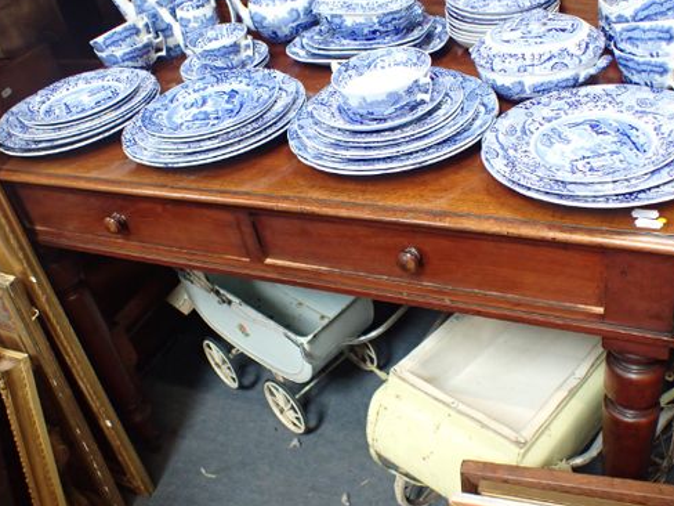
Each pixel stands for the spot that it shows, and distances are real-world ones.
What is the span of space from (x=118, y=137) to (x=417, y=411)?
63cm

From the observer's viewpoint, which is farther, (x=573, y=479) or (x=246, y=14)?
(x=246, y=14)

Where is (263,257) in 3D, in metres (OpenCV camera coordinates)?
(-0.10, 0.01, 1.02)

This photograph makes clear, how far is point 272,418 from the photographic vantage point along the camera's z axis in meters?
1.60

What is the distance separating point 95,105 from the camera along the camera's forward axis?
44.7 inches

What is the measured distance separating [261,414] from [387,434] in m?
0.48

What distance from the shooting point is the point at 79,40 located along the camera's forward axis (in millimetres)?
1646

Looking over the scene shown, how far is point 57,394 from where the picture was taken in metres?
1.30

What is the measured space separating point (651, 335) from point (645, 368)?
0.07m

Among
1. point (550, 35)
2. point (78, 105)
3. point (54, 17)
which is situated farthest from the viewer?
point (54, 17)

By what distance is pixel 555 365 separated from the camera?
1190 mm

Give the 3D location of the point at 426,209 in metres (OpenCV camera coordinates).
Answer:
(0.10, -0.05, 0.84)

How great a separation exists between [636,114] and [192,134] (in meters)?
0.55

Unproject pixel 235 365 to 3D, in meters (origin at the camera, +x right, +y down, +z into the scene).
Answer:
(-0.22, 0.25, 1.65)

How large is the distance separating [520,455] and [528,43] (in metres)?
0.56

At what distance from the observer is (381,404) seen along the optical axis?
3.97 feet

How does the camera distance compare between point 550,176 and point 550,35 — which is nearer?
point 550,176

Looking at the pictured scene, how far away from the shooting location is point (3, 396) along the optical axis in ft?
3.97

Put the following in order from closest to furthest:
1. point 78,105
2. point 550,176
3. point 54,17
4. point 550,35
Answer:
point 550,176 < point 550,35 < point 78,105 < point 54,17

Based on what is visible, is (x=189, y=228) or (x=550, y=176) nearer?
(x=550, y=176)

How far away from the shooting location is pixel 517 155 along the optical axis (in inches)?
33.0

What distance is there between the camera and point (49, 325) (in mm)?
1263

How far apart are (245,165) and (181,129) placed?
0.10 m
